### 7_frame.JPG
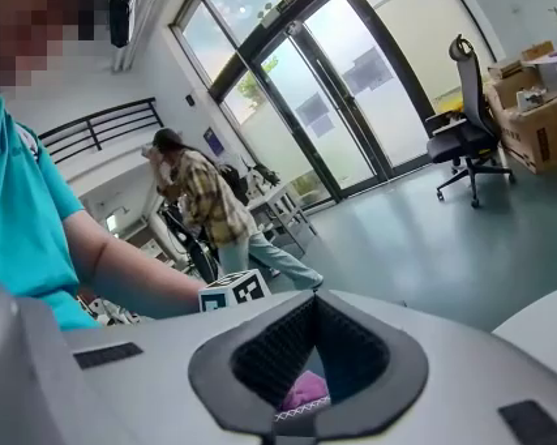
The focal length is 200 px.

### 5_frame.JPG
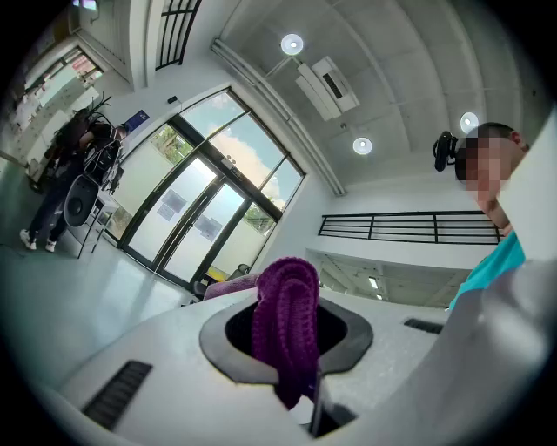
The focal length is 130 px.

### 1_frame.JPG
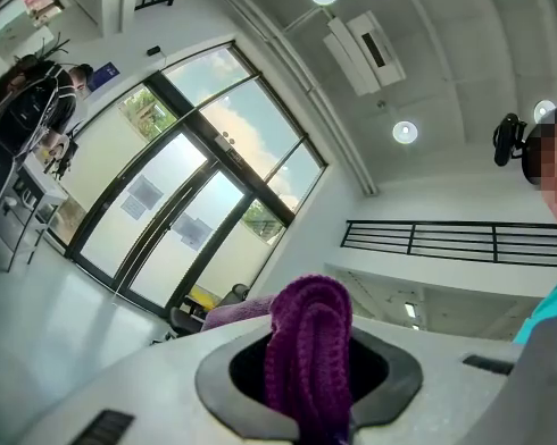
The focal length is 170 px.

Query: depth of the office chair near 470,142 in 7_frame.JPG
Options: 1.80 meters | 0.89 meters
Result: 0.89 meters
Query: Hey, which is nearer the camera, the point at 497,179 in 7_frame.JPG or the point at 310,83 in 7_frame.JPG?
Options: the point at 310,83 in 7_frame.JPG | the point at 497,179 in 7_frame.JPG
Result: the point at 497,179 in 7_frame.JPG
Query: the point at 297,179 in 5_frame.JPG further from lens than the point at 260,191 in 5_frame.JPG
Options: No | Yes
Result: Yes
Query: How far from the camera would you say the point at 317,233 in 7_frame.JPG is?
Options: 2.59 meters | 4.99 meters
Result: 2.59 meters
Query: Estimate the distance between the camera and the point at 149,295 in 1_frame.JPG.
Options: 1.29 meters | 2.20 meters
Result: 2.20 meters
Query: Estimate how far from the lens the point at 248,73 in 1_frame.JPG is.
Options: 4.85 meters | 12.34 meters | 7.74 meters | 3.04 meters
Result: 3.04 meters
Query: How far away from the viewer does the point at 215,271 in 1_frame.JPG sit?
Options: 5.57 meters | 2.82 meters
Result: 2.82 meters
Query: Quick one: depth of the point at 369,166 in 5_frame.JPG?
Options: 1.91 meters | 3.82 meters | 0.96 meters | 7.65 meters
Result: 3.82 meters
